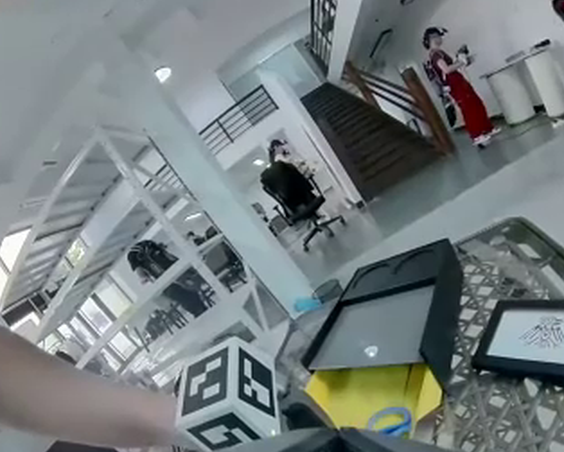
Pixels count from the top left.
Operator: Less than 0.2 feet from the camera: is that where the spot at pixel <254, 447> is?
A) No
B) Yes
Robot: A
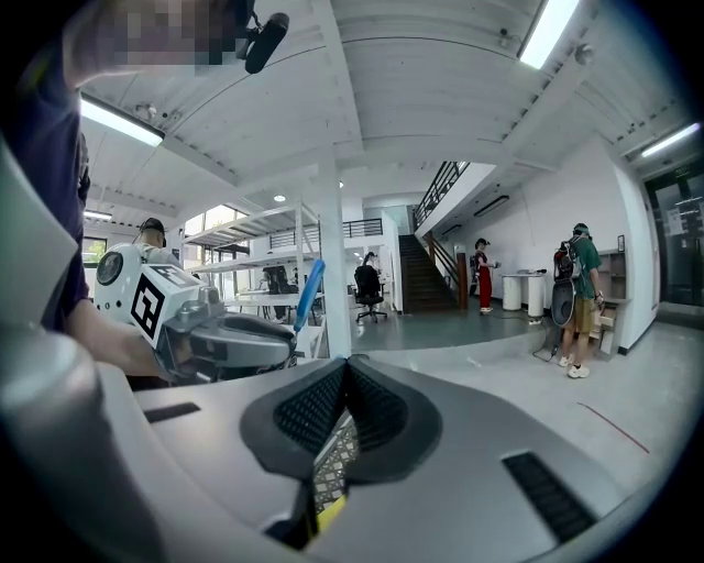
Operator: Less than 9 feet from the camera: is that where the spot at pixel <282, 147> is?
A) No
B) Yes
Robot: B
